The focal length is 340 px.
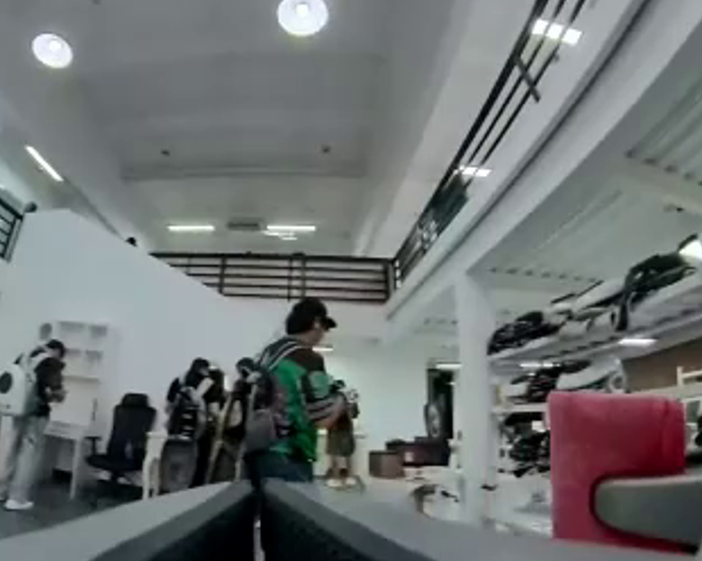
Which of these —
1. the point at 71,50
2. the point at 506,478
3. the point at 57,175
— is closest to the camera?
the point at 506,478

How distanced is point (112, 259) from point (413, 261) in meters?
4.21

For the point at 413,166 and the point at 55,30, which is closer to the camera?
the point at 55,30

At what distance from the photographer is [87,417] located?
282.1 centimetres

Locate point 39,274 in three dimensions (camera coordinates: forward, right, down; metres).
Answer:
(3.159, -3.861, -0.170)

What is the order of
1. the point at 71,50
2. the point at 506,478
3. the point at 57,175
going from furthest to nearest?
the point at 57,175 → the point at 71,50 → the point at 506,478

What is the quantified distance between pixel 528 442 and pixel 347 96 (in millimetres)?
4955

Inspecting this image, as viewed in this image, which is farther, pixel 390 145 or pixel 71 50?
pixel 390 145

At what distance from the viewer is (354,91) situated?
4984mm

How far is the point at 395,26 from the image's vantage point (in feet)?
13.22

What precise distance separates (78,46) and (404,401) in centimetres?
714.4

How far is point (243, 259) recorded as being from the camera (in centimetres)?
553.5

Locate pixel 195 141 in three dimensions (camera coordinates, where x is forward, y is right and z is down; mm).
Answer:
(5410, -2591, -2536)

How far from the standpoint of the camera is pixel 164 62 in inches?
153.67

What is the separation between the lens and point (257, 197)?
6611mm

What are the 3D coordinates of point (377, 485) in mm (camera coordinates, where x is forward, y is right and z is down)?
(1890, 210, 1218)

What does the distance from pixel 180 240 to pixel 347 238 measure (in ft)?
11.73

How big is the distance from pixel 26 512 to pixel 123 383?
1773 millimetres

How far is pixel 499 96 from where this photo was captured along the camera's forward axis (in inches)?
117.94

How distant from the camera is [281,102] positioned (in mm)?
5018

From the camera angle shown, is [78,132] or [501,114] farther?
[78,132]

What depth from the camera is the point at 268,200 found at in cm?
668.6

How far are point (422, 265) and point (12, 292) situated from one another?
17.174ft
